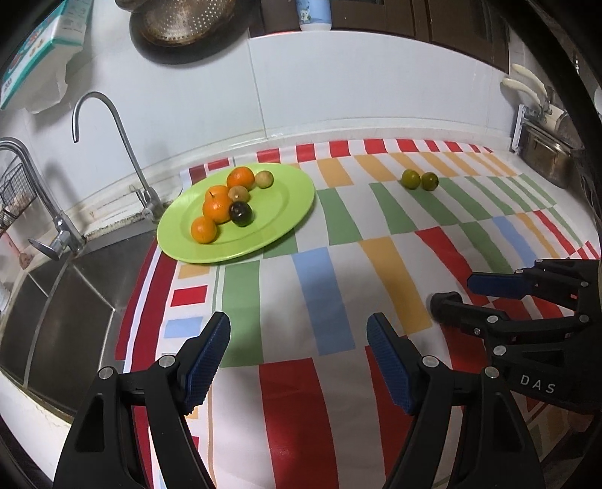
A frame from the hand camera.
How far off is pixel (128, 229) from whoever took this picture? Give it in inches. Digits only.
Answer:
14.4
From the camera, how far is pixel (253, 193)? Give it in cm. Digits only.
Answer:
32.4
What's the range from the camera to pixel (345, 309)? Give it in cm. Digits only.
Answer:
18.5
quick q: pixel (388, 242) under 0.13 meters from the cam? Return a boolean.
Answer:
False
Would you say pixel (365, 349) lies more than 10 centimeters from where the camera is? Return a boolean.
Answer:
True
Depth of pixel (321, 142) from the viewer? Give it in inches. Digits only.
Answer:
15.9
